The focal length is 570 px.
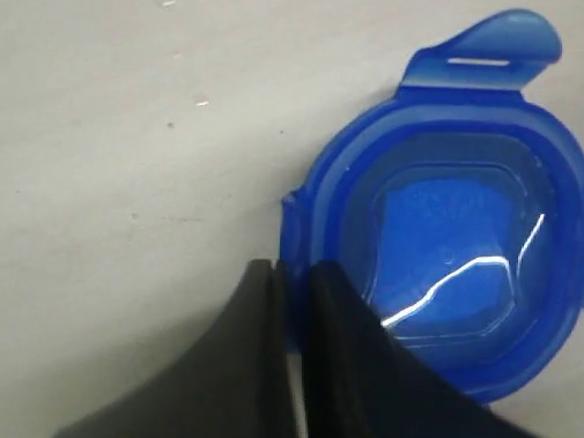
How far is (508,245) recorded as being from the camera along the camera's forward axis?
15.1 cm

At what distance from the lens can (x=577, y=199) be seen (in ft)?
0.48

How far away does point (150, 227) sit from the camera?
164mm

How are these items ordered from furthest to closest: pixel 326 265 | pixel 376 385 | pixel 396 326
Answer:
pixel 396 326, pixel 326 265, pixel 376 385

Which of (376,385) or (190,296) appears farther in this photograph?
(190,296)

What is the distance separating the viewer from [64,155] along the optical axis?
164 mm

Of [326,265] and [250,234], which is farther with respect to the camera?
[250,234]

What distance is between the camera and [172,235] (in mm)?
164

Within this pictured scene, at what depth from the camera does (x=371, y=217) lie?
150 mm

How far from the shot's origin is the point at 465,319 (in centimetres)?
15.3

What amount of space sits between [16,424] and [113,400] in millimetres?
29

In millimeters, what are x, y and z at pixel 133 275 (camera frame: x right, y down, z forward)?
(-45, 16, 166)

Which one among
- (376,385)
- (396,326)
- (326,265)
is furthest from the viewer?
(396,326)

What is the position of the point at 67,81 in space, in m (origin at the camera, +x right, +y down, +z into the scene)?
(-0.064, -0.039, 0.162)

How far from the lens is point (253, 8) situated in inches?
6.27

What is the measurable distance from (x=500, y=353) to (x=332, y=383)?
9.4cm

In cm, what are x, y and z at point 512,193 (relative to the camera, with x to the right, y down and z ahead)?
(5.9, -0.7, 15.0)

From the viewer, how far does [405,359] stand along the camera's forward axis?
0.08 meters

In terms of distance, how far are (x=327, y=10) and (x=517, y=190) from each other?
7.2 centimetres

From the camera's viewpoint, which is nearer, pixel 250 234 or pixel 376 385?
pixel 376 385

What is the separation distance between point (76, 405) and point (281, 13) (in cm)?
12.6

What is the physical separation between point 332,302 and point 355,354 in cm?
1.7

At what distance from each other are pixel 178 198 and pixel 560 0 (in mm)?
122
